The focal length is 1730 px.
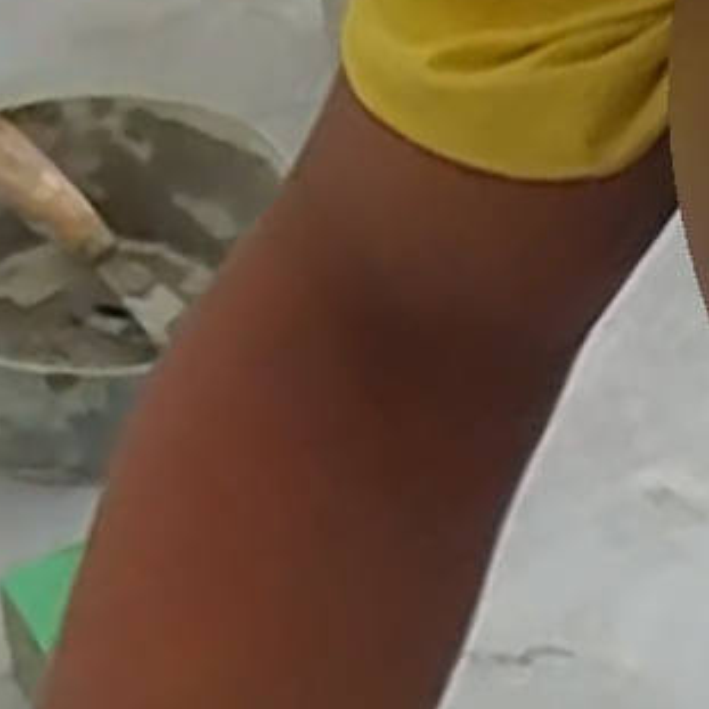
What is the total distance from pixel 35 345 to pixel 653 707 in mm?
297

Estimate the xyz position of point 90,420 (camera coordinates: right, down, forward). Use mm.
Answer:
(-100, 25, 659)

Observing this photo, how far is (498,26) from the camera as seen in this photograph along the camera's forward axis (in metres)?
0.285

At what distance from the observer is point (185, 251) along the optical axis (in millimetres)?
799

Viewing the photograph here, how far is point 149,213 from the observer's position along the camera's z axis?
2.605 feet

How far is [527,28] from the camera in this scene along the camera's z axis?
28.2 cm

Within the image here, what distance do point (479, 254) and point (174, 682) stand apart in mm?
107

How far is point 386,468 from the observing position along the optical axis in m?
0.366

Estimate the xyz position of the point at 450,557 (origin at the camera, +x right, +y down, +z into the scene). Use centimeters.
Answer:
(2.1, 4.4, 38.9)

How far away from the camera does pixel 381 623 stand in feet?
1.237

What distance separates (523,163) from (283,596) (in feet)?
0.368

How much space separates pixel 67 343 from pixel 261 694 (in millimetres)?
403

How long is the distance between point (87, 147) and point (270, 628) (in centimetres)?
46.5

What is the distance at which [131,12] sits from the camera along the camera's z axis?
1012 millimetres

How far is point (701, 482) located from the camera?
2.338 ft

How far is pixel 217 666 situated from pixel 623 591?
0.337 meters

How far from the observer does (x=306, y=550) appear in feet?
1.182

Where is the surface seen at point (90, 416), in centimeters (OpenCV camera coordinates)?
(-10.0, 2.3, 66.0)
